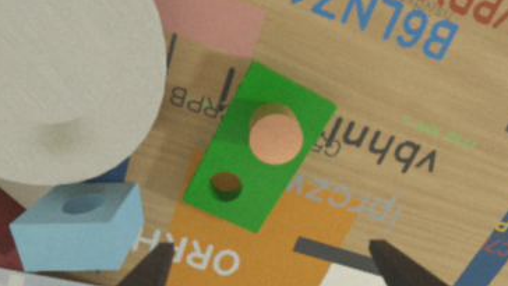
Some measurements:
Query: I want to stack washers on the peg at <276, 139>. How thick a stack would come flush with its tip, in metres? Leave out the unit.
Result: 0.03
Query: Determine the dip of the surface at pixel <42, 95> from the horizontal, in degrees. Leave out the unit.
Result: 0
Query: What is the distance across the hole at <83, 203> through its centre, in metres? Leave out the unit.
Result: 0.03
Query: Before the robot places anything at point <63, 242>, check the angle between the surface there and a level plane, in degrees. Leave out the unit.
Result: 0
